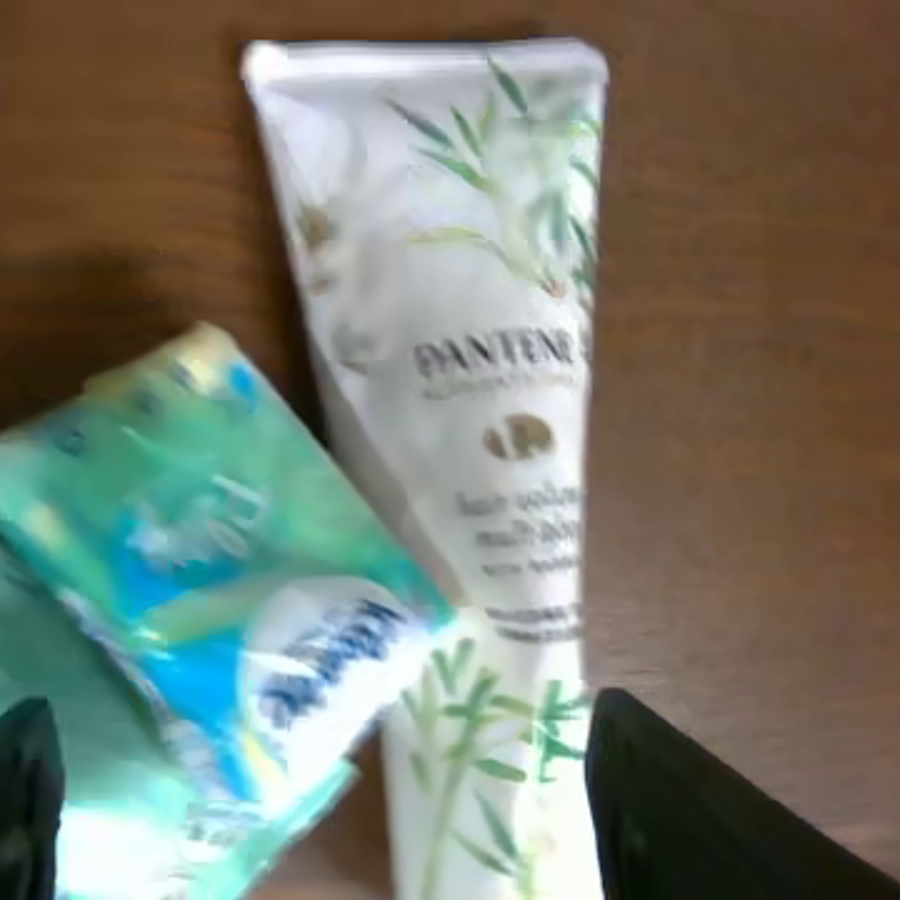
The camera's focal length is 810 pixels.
In a per-half count of items, which half's total, right or left, does the small teal-and-blue packet at pixel (208, 581) not add to?
A: left
B: right
B

Hauling the white Pantene tube at pixel (473, 428) over to the small teal-and-blue packet at pixel (208, 581), which side of the white Pantene tube at pixel (473, 428) is the leading side, left or right?
A: left
B: right
A

